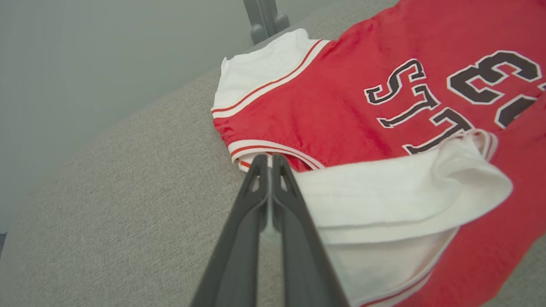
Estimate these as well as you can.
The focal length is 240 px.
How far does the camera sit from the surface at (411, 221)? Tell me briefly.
Approximately 13.0 centimeters.
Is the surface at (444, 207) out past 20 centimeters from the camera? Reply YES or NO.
NO
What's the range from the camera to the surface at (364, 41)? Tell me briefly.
26.2 centimeters.
